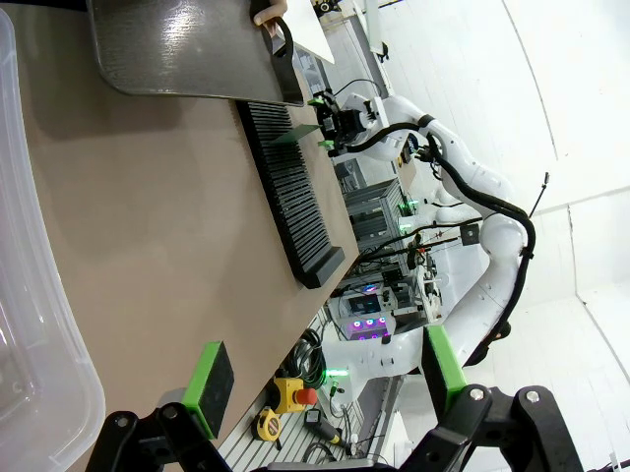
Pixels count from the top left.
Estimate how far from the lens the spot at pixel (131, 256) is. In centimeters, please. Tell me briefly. Along the camera's viewing axis, the spot at pixel (131, 256) is 36.3 centimeters out.
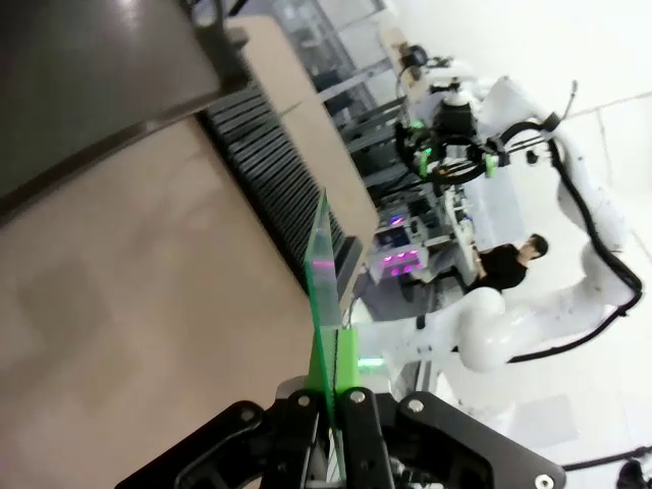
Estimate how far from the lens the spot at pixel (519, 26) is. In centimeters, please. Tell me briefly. Along the camera's viewing axis, the spot at pixel (519, 26) is 279.9 centimeters out.
